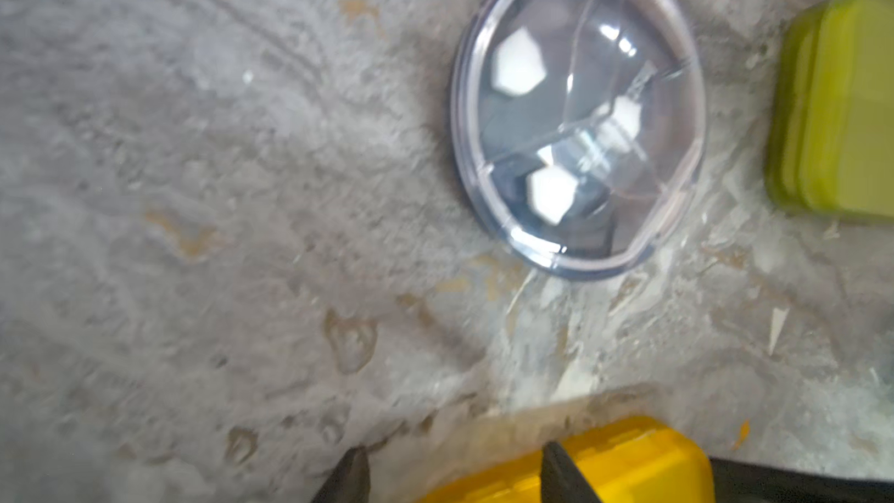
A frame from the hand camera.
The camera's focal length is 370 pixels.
How far should the end effector advance along its axis to be level with the dark round pillbox @ x=573, y=108? Reply in plain English. Answer: 4.0 cm or so.
left/right distance from the fingertips to the lime-green pillbox @ x=875, y=108
Reply in plain English. Answer: It's 14.1 cm to the right.
Point the gripper at the lime-green pillbox @ x=875, y=108: going by the camera picture, up or down? Reply in plain English. Answer: I'd say up.
How far does the dark round pillbox @ x=573, y=108 sit to either side of the jaws? Reply in plain English. Answer: 3.2 cm to the right.
gripper pushed 3 cm where it points... still short of the lime-green pillbox @ x=875, y=108? (yes/no) Answer: Yes
